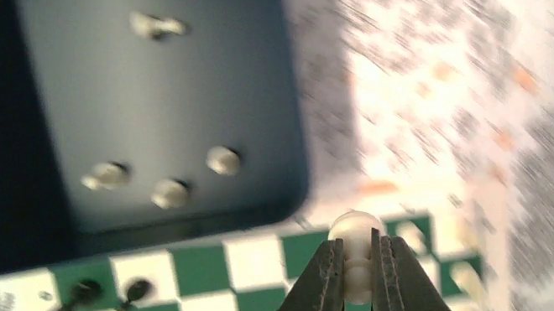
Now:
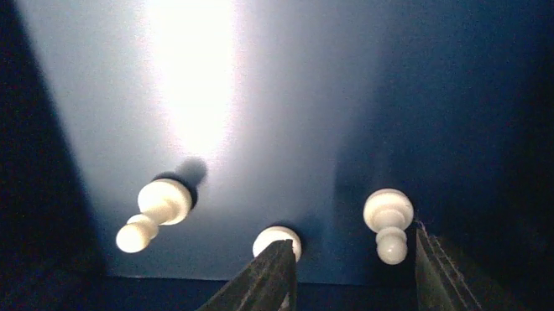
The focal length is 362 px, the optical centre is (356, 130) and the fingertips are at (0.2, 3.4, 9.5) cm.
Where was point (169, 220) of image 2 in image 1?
[110, 182]
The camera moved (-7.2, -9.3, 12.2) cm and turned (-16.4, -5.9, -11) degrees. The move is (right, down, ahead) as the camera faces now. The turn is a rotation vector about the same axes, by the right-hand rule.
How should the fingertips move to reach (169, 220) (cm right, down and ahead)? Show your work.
Same point in image 1: (110, 182)
Lens distortion: small
With the camera's turn undone = (110, 182) rotated by (16.4, 5.9, 11) degrees = (162, 36)
Disparity in y = 36 - 220 = -184 px
Pixels from centre = 36 - 130 = -94 px
Depth = (focal length * move down - pixels from centre * move ahead) / disparity = (362 * (-9.3) - (-94) * 12.2) / (-184) = (-3366.6 - (-1146.8)) / (-184) = -2219.8 / (-184) = 12.1 cm
Right of the camera = (x - centre x) * depth / focal length = (169 - 356) * 12.1 / 362 = -6.3 cm
Down from the camera = (y - centre y) * depth / focal length = (220 - 130) * 12.1 / 362 = 3.0 cm
From the fingertips = (right, down, depth) - fingertips = (-6.3, 3.0, 12.1) - (0.2, 3.4, 9.5) = (-6.5, -0.4, 2.6) cm
Is that point where the fingertips would close? no
